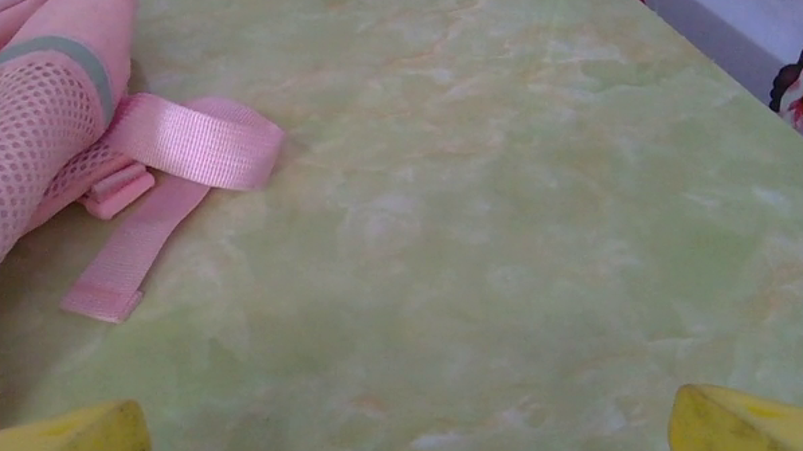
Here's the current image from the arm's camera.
How deep is the loose pink strap near column 185, row 144 relative to the fingertips, in the gripper's pointing direction? [m]
Answer: Still 0.113 meters.
Which way should the end effector shift to line up with the loose pink strap near column 185, row 144, left or right?
Answer: Going by the photo, left.
